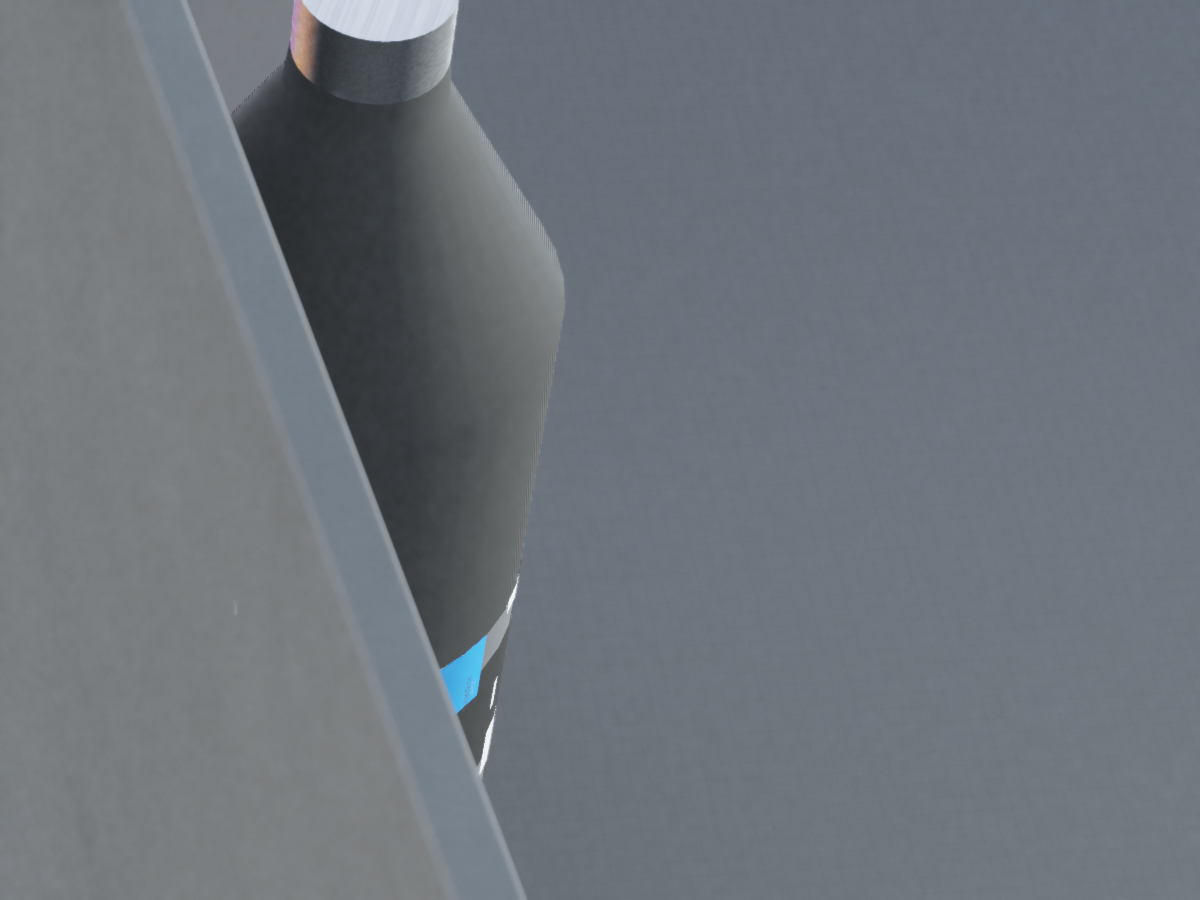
**Question:** For point (182, 562) and point (725, 311), which is farther from the camera?
**Answer:** Point (725, 311) is more distant.

**Question:** the depth at point (462, 703)?
**Answer:** Looks like 882 millimetres.

**Question:** How far is point (378, 129) from me, looking through this camera?
**Answer:** Somewhere near 774 millimetres.

**Question:** How far does the camera sit from point (678, 282)?
**Answer:** Approximately 2102 millimetres.

**Question:** what depth is point (70, 307) at
**Answer:** Close to 566 millimetres.

